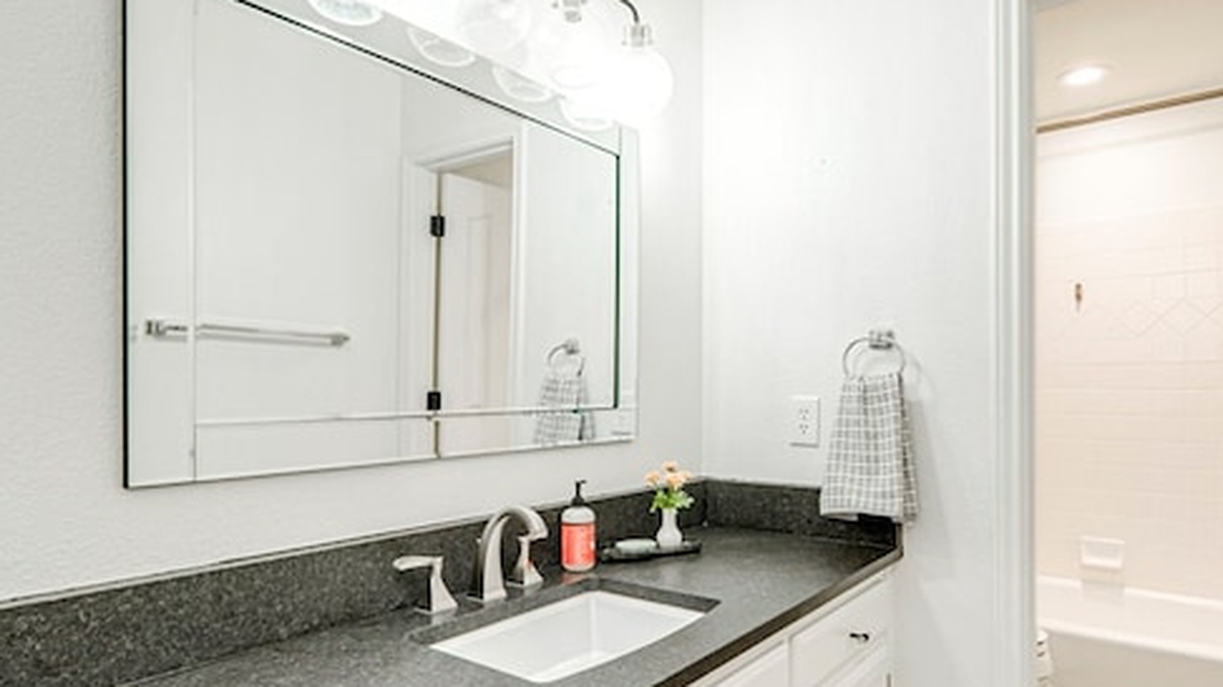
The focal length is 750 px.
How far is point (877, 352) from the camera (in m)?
1.832
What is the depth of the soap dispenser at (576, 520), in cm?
158.9
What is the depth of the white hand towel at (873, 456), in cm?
175.8
